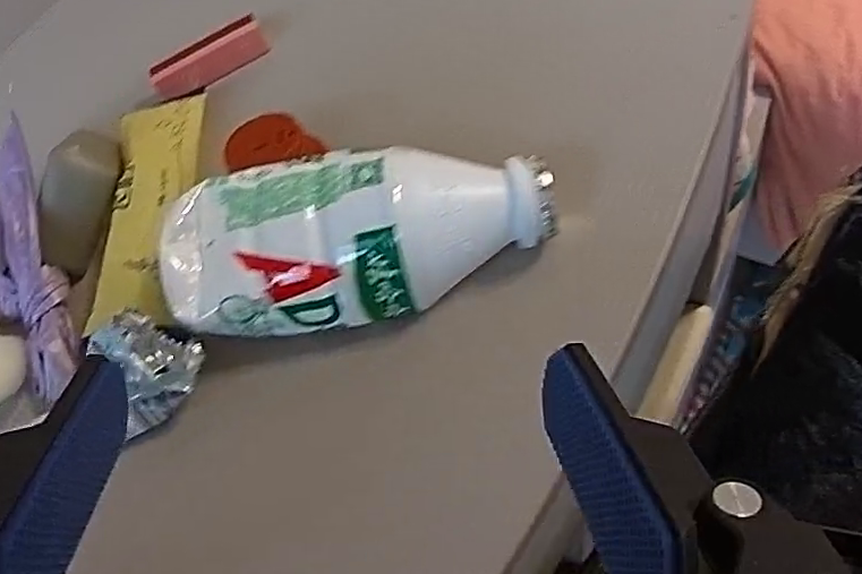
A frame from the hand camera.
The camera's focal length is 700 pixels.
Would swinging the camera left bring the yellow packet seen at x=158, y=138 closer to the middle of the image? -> Yes
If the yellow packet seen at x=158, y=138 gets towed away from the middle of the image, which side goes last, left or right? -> Right
